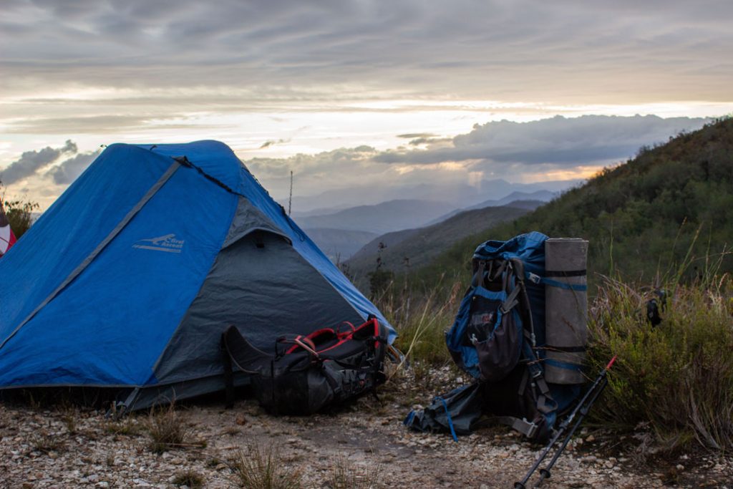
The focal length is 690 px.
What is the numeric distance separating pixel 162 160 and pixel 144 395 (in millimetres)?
2318

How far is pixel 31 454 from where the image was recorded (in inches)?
172

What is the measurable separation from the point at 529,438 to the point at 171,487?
2416 mm

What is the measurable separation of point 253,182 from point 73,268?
195 cm

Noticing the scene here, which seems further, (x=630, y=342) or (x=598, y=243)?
(x=598, y=243)

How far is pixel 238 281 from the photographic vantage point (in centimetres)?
615

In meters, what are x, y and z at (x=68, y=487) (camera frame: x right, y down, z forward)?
(-1.70, 1.38, 3.91)

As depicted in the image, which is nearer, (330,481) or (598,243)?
(330,481)

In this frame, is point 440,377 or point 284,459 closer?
point 284,459

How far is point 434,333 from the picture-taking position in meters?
7.64

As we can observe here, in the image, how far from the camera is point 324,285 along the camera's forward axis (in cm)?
652

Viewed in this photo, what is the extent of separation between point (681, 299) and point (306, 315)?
3227 millimetres

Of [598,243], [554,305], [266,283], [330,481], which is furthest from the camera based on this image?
[598,243]

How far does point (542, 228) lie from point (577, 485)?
24260 mm

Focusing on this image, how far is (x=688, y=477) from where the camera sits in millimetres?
4047

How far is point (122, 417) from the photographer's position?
5293 mm

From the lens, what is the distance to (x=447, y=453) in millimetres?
4754

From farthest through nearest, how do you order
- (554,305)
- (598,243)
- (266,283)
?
(598,243) > (266,283) > (554,305)

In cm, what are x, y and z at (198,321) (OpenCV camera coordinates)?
(-143, 65, 586)

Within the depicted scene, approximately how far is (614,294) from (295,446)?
292 cm

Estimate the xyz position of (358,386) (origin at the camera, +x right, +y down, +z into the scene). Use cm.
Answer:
(-6, 119, 577)

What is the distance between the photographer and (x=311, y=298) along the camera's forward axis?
21.1 feet

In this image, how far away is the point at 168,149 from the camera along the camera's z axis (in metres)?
7.02
